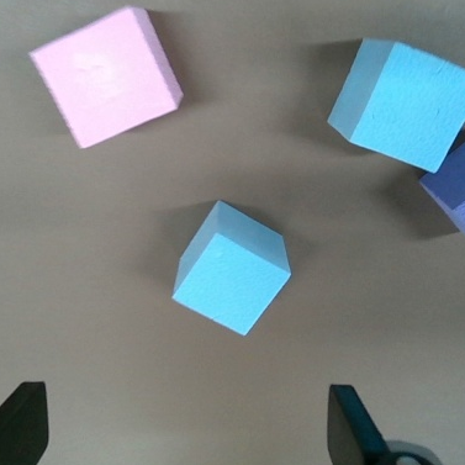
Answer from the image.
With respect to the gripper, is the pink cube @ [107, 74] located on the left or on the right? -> left
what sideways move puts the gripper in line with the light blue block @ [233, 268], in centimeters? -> 2.1 to the right
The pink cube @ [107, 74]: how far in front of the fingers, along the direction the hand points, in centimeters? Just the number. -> 12.0
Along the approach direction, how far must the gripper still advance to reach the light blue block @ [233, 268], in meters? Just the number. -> 0.160
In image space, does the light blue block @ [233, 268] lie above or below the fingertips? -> above
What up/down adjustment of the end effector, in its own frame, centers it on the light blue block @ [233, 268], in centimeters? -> 2.3 up
